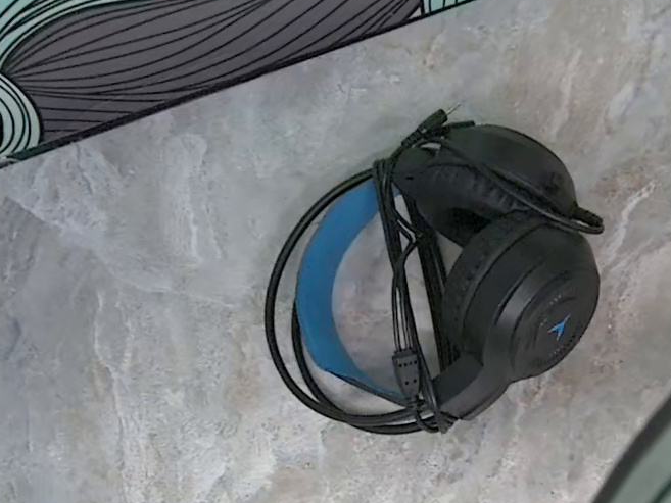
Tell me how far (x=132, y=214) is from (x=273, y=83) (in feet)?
0.486

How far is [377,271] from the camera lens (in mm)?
521

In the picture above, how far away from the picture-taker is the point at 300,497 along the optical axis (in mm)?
471

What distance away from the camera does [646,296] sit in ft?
1.430

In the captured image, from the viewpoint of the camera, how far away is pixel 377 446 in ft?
1.526

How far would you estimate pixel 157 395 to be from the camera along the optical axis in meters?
0.545

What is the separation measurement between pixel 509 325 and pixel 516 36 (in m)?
0.274

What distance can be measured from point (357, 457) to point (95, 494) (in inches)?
7.53

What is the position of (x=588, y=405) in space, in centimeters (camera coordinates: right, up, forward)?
(16.4, -9.3, 42.1)

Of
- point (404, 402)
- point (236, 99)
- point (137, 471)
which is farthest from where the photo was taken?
point (236, 99)

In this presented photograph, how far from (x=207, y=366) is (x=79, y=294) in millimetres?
128

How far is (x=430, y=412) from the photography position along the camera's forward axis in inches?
16.18

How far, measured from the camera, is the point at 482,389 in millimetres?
406

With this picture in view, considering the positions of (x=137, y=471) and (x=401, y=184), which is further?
(x=137, y=471)

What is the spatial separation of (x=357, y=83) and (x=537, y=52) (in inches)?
5.70

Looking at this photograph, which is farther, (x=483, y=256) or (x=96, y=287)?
(x=96, y=287)

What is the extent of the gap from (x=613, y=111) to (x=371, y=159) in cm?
18.7

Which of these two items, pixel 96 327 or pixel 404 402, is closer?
pixel 404 402

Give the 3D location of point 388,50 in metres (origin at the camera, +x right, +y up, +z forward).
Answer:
(0.049, 0.147, 0.600)

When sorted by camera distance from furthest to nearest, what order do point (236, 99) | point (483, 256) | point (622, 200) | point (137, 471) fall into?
point (236, 99)
point (137, 471)
point (622, 200)
point (483, 256)

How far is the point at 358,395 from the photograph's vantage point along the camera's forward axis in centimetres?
48.5

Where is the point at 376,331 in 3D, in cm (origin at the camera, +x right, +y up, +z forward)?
(3.1, -5.4, 50.1)

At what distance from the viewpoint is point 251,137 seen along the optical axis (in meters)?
0.612
